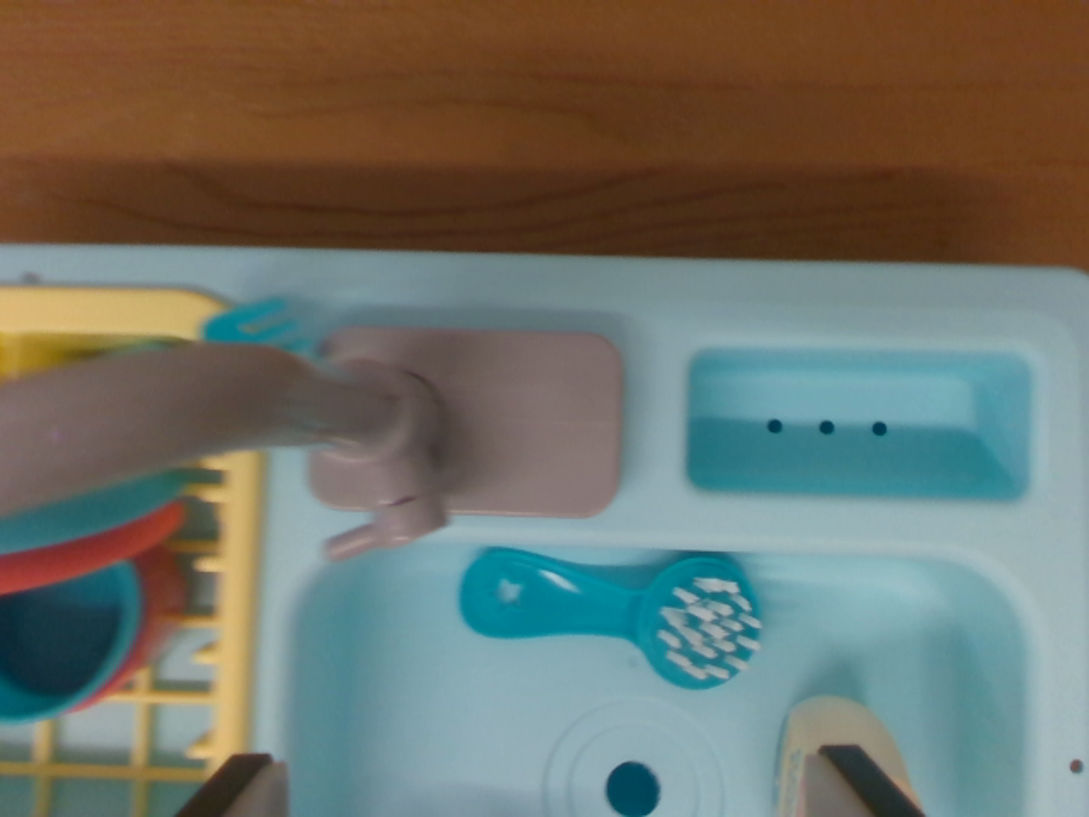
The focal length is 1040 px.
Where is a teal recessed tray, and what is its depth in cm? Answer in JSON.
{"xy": [863, 429], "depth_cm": 32.3}
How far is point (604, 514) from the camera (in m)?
0.28
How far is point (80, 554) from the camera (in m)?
0.25
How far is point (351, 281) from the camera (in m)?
0.29
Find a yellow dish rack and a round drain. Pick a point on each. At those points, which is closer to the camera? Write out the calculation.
Yellow dish rack: at (51, 324), depth ≈ 29.2 cm
Round drain: at (633, 758), depth ≈ 34.4 cm
Depths: 29.2 < 34.4
Closer: yellow dish rack
